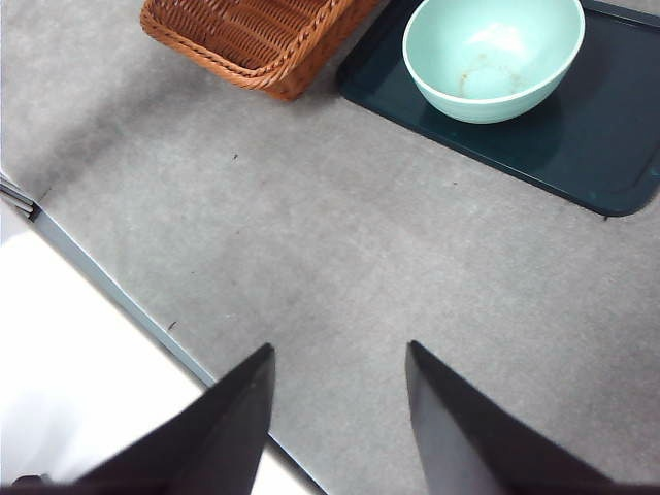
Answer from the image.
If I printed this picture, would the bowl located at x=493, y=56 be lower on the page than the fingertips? No.
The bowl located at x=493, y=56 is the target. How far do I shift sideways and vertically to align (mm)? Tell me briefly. 125 millimetres to the right and 79 millimetres up should do it.
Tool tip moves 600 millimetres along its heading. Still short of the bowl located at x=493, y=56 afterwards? No
